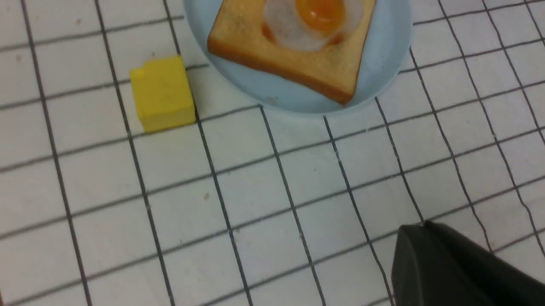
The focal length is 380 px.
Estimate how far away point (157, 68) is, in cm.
24.7
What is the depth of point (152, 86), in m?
0.244
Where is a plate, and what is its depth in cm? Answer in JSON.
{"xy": [277, 92], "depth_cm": 29.4}
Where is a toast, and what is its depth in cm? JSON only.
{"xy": [324, 69], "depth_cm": 28.8}
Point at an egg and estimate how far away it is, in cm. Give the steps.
Position in the image: (307, 24)
Opposite edges: (264, 25), (357, 25)
Span in pixels = 357 - 264 = 93 px
True span ~ 7.3 cm
Distance from the camera = focal length * true span / span in pixels = 380 * 7.3 / 93 = 29.8 cm
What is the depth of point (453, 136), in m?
0.321
